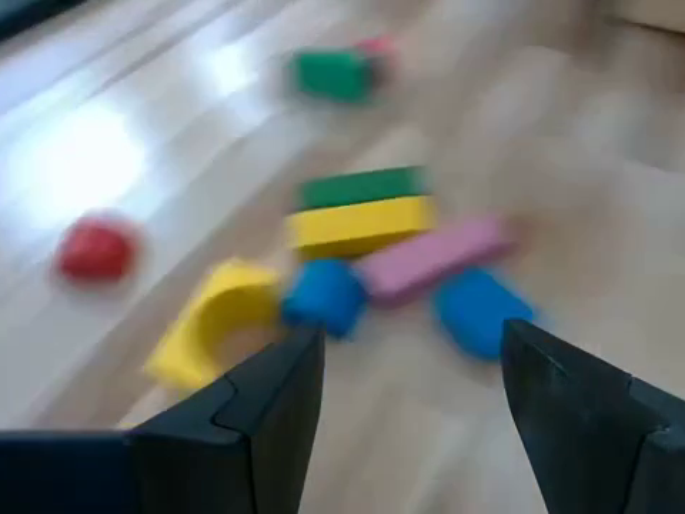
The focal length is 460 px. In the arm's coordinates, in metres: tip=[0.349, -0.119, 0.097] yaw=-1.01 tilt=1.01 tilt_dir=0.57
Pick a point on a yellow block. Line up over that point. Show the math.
Yellow block: at (346, 230)
Spot straight below the gripper: (404, 465)
Gap right in the image ≈ -0.028 m
Gap up in the image ≈ 0.117 m
Image right, in the arm's axes = (cos(yaw), sin(yaw)) = (cos(-1.01), sin(-1.01)) = (0.532, -0.847)
Image up, in the arm's axes = (-sin(yaw), cos(yaw)) = (0.847, 0.532)
Move = gap right × image right + gap up × image up = -0.028 × (0.532, -0.847) + 0.117 × (0.847, 0.532) = (0.084, 0.086) m
Target = tip + move = (0.349, -0.119) + (0.084, 0.086) = (0.433, -0.033) m
Length of the move = √(0.084² + 0.086²) = 0.120 m
Lined up before the move (within 0.02 m)? 0.120 ≥ 0.02, so no
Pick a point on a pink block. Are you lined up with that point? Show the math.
Pink block: at (408, 266)
Spot straight below the gripper: (404, 465)
Gap right in the image ≈ 0.005 m
Gap up in the image ≈ 0.093 m
Image right, in the arm's axes = (cos(yaw), sin(yaw)) = (cos(-1.01), sin(-1.01)) = (0.532, -0.847)
Image up, in the arm's axes = (-sin(yaw), cos(yaw)) = (0.847, 0.532)
Move = gap right × image right + gap up × image up = 0.005 × (0.532, -0.847) + 0.093 × (0.847, 0.532) = (0.081, 0.045) m
Target = tip + move = (0.349, -0.119) + (0.081, 0.045) = (0.430, -0.074) m
Length of the move = √(0.081² + 0.045²) = 0.093 m
Lined up (within 0.02 m)? 0.093 ≥ 0.02, so no
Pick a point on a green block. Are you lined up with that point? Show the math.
Green block: at (370, 186)
Spot straight below the gripper: (404, 465)
Gap right in the image ≈ -0.015 m
Gap up in the image ≈ 0.150 m
Image right, in the arm's axes = (cos(yaw), sin(yaw)) = (cos(-1.01), sin(-1.01)) = (0.532, -0.847)
Image up, in the arm's axes = (-sin(yaw), cos(yaw)) = (0.847, 0.532)
Move = gap right × image right + gap up × image up = -0.015 × (0.532, -0.847) + 0.150 × (0.847, 0.532) = (0.119, 0.093) m
Target = tip + move = (0.349, -0.119) + (0.119, 0.093) = (0.468, -0.026) m
Length of the move = √(0.119² + 0.093²) = 0.151 m
Lined up (within 0.02 m)? 0.151 ≥ 0.02, so no
